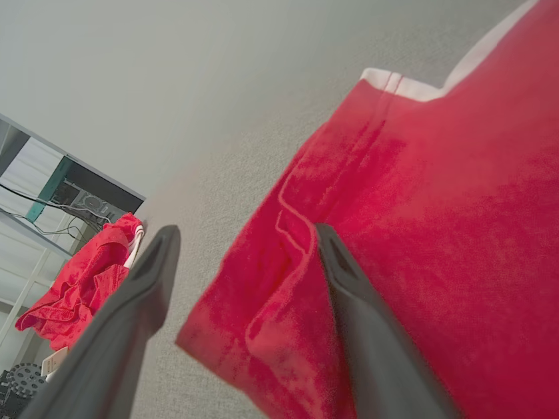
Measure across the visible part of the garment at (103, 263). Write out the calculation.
Physical size: about 19.7 cm
Endpoints: (41, 336), (140, 221)
Size in pixels = sqrt((140 - 41)^2 + (336 - 221)^2) = 152 px
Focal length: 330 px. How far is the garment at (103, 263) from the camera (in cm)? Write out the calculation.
Depth = focal length * physical size / size in pixels = 330 * 19.7 / 152 = 42.8 cm
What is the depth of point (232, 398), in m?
0.170
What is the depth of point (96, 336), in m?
0.068
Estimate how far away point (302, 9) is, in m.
0.533
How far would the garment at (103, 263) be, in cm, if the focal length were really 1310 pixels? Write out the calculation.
Depth = focal length * physical size / size in pixels = 1310 * 19.7 / 152 = 169.8 cm
